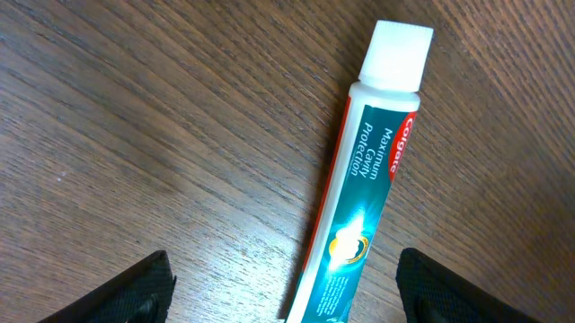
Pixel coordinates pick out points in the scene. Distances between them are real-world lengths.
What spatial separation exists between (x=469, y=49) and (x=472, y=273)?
119 mm

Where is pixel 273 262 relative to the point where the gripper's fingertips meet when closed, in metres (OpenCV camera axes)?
(-0.006, 0.011, 0.036)

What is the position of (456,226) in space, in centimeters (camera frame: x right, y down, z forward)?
(8.2, 3.1, 14.1)

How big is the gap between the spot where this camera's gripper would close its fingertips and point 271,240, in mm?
31

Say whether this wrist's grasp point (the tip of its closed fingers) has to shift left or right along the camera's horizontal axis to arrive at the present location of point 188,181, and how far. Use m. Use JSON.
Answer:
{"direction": "left", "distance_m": 0.036}

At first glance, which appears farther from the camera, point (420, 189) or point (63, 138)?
point (420, 189)

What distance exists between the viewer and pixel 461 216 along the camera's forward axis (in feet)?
0.45

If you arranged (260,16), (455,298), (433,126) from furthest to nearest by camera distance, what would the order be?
1. (433,126)
2. (260,16)
3. (455,298)

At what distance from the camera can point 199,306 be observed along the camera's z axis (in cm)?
13.5

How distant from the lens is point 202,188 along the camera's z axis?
11.1cm

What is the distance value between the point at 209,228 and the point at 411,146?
0.09 meters

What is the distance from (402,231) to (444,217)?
2.1 cm

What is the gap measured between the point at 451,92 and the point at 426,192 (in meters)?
0.04

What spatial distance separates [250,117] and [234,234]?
0.166 feet

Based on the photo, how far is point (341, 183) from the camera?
0.333ft

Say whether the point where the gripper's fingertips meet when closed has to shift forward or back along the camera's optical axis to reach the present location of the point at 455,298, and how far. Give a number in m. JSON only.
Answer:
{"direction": "back", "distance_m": 0.030}

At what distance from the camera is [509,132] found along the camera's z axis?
0.12 m

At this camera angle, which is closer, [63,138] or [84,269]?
[63,138]

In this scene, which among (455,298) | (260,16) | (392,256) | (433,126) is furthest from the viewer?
(392,256)

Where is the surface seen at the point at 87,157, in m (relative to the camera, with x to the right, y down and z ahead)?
(-0.069, -0.002, 0.099)

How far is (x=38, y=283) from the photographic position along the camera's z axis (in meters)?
0.12

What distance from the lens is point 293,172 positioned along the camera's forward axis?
114mm

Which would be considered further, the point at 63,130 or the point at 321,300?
the point at 321,300

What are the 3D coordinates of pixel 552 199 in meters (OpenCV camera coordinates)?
(0.131, 0.019, 0.143)

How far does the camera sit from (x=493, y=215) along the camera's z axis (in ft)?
0.46

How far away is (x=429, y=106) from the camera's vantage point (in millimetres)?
111

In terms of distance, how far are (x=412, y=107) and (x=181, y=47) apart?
2.91 inches
